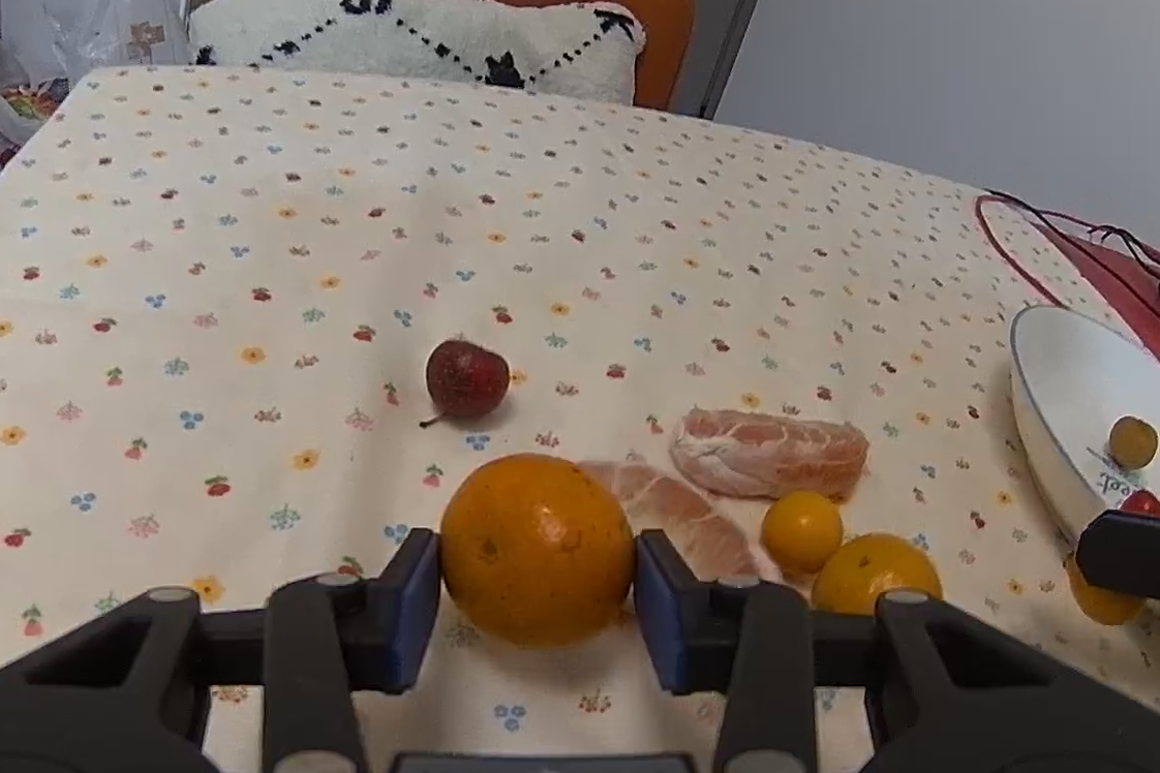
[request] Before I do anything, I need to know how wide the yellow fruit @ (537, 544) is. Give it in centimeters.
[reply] 3.7
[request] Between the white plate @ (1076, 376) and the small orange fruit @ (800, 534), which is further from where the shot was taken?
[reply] white plate
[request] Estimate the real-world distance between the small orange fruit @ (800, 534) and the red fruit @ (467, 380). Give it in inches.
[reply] 4.2
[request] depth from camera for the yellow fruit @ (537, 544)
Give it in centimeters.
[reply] 13.7
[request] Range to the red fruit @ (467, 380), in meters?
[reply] 0.226
